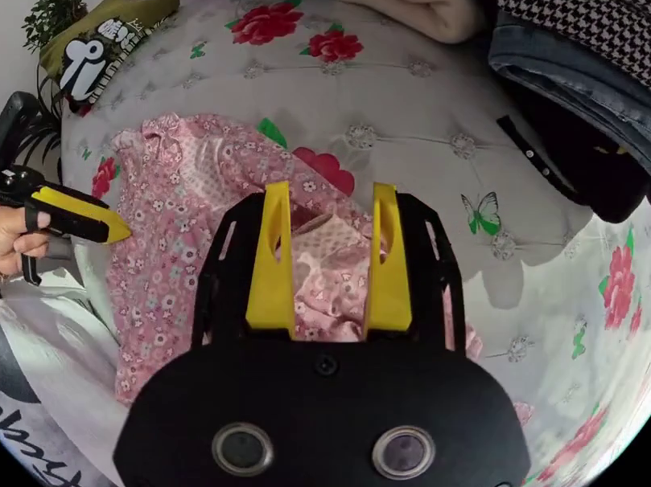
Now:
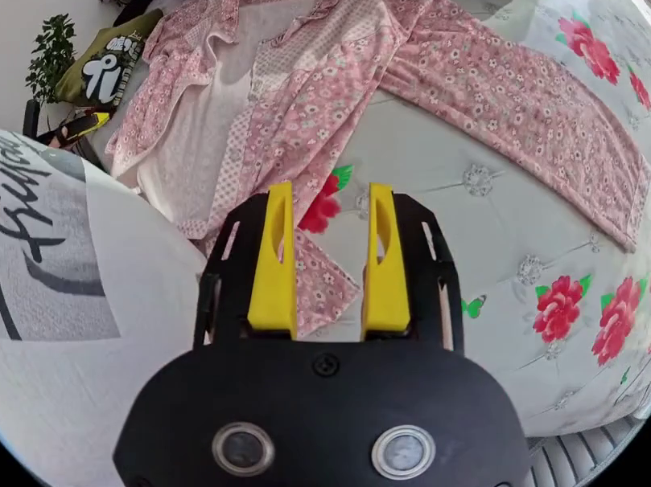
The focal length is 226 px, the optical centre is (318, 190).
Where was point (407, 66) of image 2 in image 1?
hidden
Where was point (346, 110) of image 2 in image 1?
hidden
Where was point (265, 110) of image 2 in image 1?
hidden
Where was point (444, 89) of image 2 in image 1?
hidden
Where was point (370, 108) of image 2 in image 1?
hidden
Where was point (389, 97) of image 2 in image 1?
hidden
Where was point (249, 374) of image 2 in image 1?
on the gripper
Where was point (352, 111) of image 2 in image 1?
hidden
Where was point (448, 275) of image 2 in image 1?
on the gripper
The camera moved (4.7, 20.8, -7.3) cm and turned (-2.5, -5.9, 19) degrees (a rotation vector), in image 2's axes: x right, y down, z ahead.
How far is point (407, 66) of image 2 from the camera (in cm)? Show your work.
In image 1: hidden, so can't triangulate
Depth by eye ≈ 22.3 cm
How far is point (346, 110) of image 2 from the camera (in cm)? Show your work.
In image 1: hidden, so can't triangulate
Depth by eye ≈ 23.0 cm
